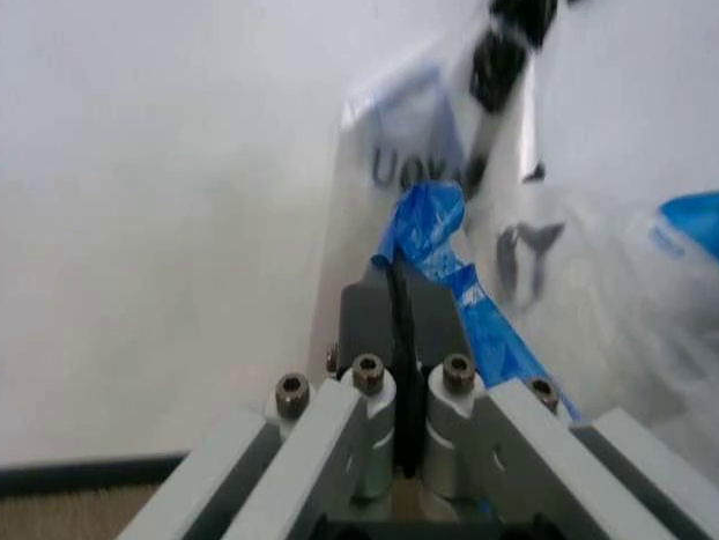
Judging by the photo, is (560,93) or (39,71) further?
(560,93)

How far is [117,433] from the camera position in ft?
1.705

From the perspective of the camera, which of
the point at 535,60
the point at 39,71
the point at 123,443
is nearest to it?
the point at 39,71

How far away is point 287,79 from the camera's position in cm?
34.7

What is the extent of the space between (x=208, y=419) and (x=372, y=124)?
1.289 ft

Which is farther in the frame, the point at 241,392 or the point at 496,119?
the point at 241,392

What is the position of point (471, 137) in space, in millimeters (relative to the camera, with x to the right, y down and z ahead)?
(116, -103, 387)

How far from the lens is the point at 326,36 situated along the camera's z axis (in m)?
0.337

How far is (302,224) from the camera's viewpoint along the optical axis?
42.1 centimetres

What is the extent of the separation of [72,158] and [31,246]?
9.3cm

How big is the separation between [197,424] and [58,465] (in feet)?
0.639

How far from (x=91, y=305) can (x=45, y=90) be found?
18.0 centimetres

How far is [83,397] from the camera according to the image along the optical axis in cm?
47.8

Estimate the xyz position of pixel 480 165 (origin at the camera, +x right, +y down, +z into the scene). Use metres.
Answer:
(0.130, -0.083, 0.402)

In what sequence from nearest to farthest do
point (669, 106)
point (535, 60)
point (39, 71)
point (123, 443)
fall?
point (39, 71) → point (535, 60) → point (669, 106) → point (123, 443)

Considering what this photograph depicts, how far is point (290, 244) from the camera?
0.430m

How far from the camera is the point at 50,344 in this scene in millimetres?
430

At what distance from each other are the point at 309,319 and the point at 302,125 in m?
0.192

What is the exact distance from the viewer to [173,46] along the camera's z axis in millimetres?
316

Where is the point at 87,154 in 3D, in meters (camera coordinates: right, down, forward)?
(-0.249, -0.079, 0.342)

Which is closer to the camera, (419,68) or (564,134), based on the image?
(419,68)

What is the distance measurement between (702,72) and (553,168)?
0.594ft

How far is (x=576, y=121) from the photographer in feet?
1.427
